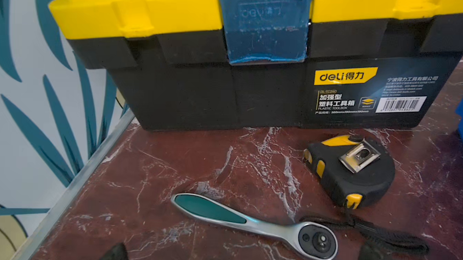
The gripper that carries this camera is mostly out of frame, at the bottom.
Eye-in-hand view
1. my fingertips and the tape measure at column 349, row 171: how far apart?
The fingertips are 14.1 centimeters from the tape measure at column 349, row 171.
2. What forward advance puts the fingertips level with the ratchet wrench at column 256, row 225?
Around 8.1 centimeters forward.
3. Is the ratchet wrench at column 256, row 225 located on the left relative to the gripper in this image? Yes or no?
No
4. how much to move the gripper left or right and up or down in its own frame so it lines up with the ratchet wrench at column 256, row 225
The in-plane displacement from the gripper axis to the ratchet wrench at column 256, row 225 amounts to 1.3 centimeters right and 8.0 centimeters down.
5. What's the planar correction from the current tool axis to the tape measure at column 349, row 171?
The sideways and vertical offset from the gripper's axis to the tape measure at column 349, row 171 is 9.4 centimeters right and 3.9 centimeters down.
